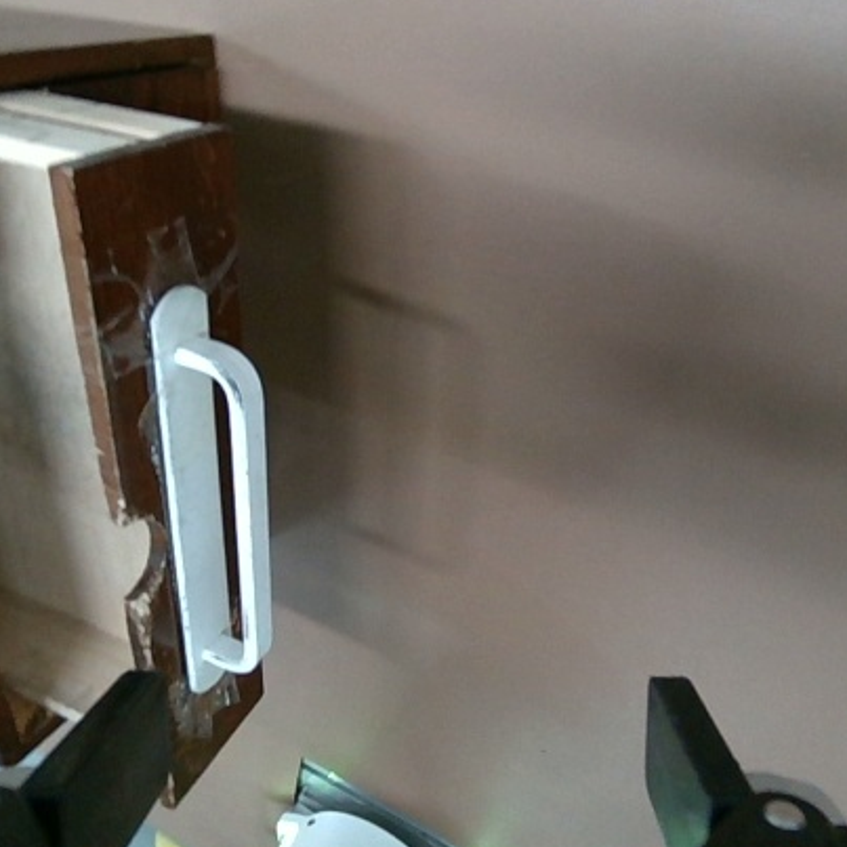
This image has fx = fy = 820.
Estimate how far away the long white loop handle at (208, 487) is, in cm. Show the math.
Actual size ≈ 4.5 cm
Edges: (162, 491), (266, 484)
Size in the image = √((266 − 162)² + (491 − 484)²) = 104 px
Depth = focal length × actual size ÷ size in the image = 820 × 4.5 ÷ 104 = 35.5 cm
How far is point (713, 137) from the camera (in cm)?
34.2
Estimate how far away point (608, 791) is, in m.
0.558
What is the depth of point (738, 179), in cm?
34.6
